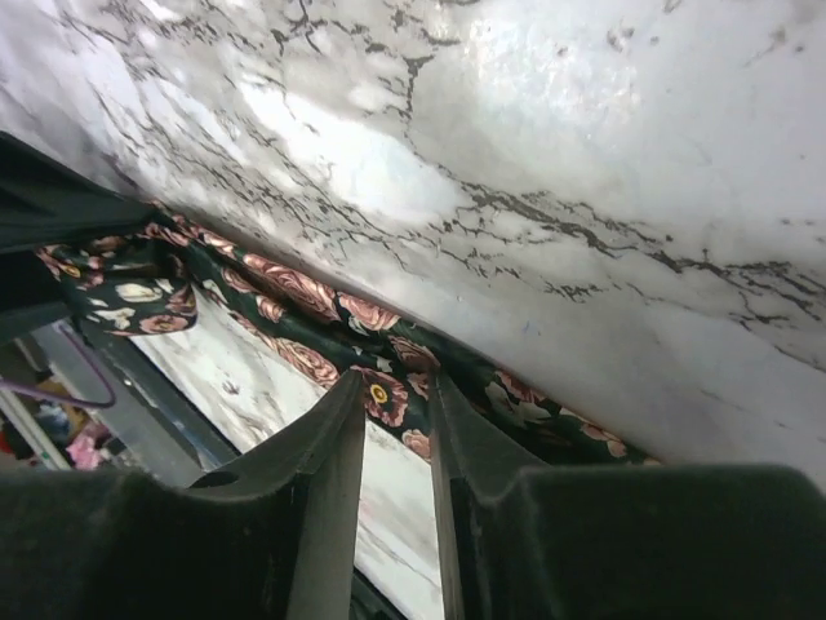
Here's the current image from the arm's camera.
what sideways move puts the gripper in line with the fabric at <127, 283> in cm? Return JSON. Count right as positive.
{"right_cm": -11.1}
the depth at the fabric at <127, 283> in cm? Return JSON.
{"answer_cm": 20.4}
